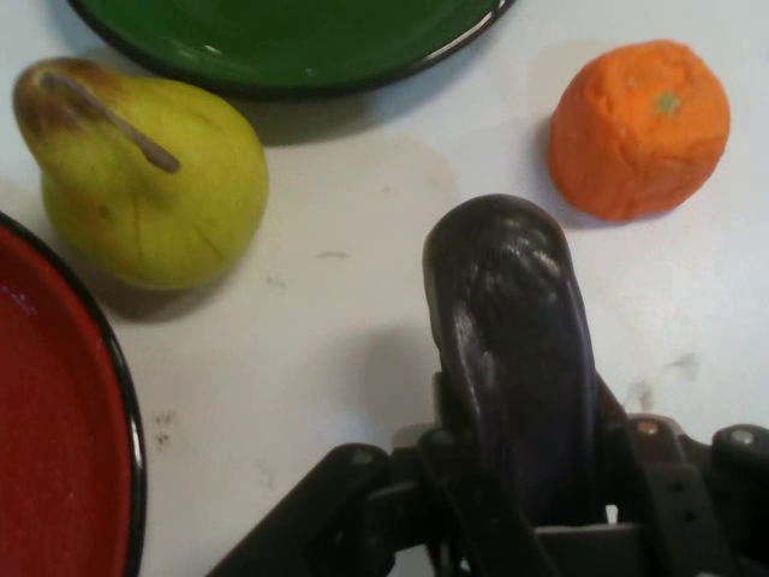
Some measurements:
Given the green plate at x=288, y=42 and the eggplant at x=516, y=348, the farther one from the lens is the green plate.
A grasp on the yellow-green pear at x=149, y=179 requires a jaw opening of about 7.6cm.
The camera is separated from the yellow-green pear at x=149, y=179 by 22.2cm.
